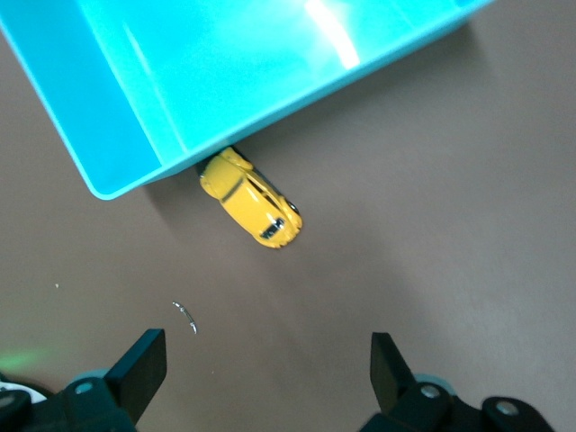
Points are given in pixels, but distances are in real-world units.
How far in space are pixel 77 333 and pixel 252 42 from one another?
1.230 feet

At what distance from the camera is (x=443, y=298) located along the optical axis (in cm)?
33.9

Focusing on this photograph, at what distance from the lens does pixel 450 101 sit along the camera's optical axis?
30.3 cm

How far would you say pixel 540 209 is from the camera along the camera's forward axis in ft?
1.021

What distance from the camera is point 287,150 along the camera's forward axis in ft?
1.088

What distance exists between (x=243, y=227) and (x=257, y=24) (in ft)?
0.618

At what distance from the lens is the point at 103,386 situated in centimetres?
10.8

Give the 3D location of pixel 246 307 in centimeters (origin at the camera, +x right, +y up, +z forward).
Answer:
(-4.7, -9.3, 37.0)

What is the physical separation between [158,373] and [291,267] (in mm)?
218

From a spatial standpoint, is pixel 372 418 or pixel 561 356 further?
pixel 561 356

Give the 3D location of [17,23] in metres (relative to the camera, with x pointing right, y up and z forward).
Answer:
(-0.195, 0.140, 0.248)

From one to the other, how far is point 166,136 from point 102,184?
10.2 cm

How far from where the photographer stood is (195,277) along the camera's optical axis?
37.1 centimetres

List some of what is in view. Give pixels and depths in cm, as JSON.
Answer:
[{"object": "car", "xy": [253, 197], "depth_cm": 31.4}]

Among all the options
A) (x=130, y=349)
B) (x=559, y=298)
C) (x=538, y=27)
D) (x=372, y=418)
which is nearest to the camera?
(x=372, y=418)

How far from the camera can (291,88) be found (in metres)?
0.319

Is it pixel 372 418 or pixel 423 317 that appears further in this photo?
pixel 423 317

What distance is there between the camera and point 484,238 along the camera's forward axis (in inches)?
12.71
